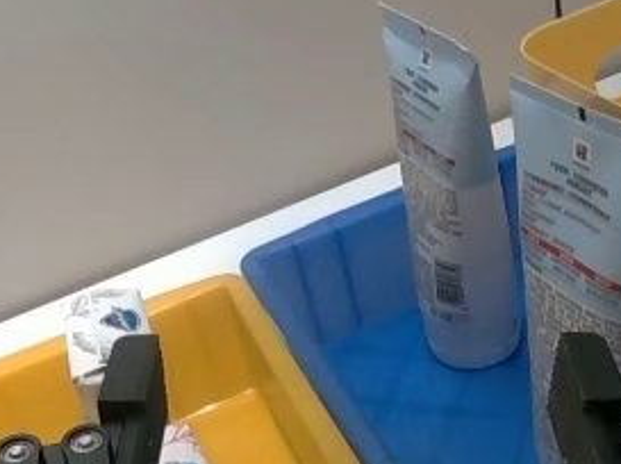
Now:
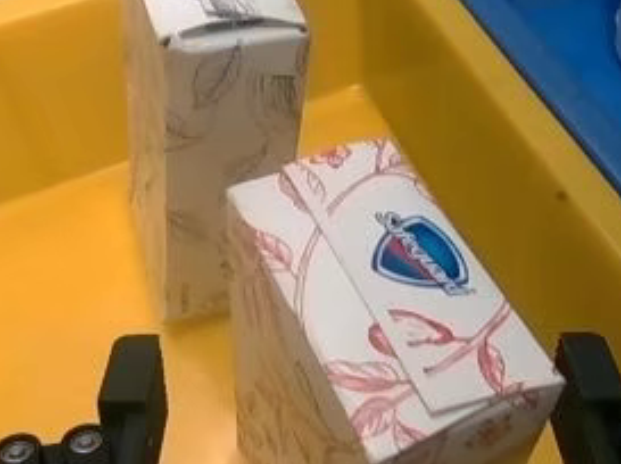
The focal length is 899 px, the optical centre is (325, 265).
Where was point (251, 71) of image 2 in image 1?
hidden
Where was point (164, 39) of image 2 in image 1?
[75, 379]
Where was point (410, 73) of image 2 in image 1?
[265, 379]
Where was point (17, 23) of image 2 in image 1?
[14, 375]
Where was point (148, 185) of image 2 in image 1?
out of view
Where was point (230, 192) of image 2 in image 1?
hidden
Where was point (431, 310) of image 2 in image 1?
out of view
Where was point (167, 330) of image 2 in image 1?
out of view
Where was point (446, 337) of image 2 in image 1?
out of view
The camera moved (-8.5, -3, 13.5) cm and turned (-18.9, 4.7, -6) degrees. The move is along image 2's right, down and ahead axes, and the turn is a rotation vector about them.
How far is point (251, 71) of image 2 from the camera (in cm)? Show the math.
Same point in image 1: hidden, so can't triangulate
Depth by eye ≈ 19.6 cm
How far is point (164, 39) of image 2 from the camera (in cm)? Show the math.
Same point in image 1: (75, 379)
Lens distortion: small
Corrected for the turn = (75, 379) rotated by (18.9, -4.7, 6) degrees = (-7, 46)
Disparity in x = -7 − 164 = -171 px
Pixels from centre = -7 − 325 = -332 px
Depth = (focal length × move right − pixels from centre × move ahead) / disparity = (899 × (-8.5) − (-332) × 13.5) / (-171) = (-7641.5 − (-4482)) / (-171) = -3159.5 / (-171) = 18.5 cm
